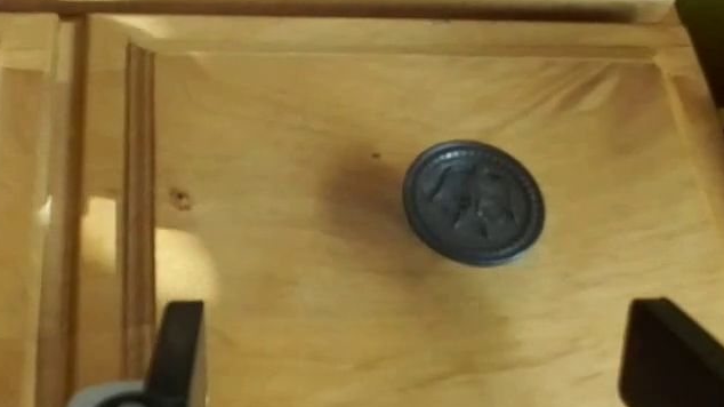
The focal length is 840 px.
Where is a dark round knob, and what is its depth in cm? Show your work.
Position in the image: (474, 202)
Edges: (403, 204), (544, 204)
Span in pixels = 544 - 403 = 141 px
Physical span ~ 3.1 cm
Depth = focal length * physical span / span in pixels = 840 * 3.1 / 141 = 18.5 cm
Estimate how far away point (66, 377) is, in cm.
18.2
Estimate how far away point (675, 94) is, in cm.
22.9
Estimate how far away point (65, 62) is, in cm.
21.9
